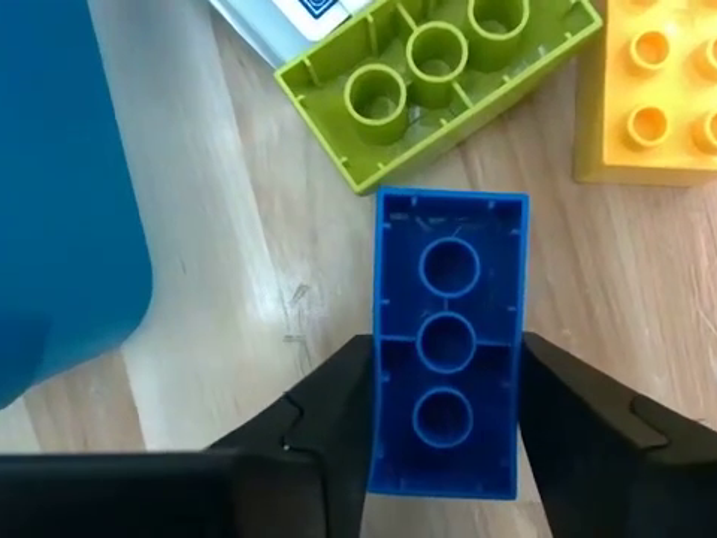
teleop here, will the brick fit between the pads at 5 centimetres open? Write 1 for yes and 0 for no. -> 1
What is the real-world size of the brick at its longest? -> 5.7 centimetres
